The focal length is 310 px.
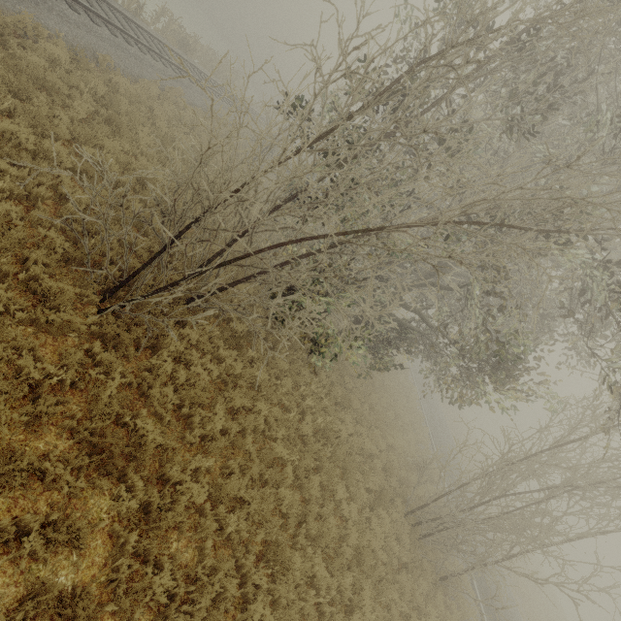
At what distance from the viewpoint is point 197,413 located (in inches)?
255

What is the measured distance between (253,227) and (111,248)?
3359 mm

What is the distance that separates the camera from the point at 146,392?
5895 millimetres

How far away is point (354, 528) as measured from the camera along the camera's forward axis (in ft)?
28.1

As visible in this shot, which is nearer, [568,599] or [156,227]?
[156,227]

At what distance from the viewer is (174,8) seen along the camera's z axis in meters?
32.8

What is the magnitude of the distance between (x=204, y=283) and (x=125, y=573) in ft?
14.2

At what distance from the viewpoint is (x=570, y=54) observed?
6.85 meters

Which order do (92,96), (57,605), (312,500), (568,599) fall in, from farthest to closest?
1. (568,599)
2. (92,96)
3. (312,500)
4. (57,605)

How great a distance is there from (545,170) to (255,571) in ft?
41.6

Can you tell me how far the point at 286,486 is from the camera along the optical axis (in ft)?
25.2

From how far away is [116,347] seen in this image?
6.01 metres

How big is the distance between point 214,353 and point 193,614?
5.04 meters

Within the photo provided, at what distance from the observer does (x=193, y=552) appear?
529 cm

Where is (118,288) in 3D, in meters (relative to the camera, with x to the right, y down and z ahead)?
(-3.86, -0.44, 6.25)

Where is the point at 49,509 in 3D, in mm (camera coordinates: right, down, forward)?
(-3425, 2611, 4066)

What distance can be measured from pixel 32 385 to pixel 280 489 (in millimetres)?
5206

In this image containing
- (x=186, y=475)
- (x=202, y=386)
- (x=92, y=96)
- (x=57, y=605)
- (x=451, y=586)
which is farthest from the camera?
(x=451, y=586)

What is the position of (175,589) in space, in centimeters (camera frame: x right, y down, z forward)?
(-195, 402, 448)

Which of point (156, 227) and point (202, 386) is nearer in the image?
point (202, 386)

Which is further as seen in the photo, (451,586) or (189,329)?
(451,586)

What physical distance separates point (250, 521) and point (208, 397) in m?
2.60
